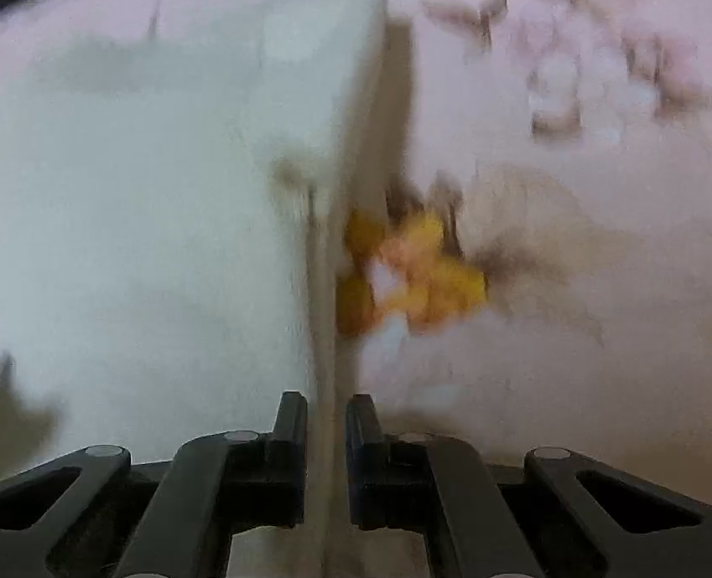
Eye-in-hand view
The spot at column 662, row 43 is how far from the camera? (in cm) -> 26 centimetres
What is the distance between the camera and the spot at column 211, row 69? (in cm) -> 24 centimetres
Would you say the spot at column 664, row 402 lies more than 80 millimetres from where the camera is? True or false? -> true
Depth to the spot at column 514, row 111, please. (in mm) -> 258 millimetres
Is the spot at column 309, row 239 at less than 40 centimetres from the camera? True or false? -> true
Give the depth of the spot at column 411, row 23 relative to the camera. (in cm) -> 31 centimetres
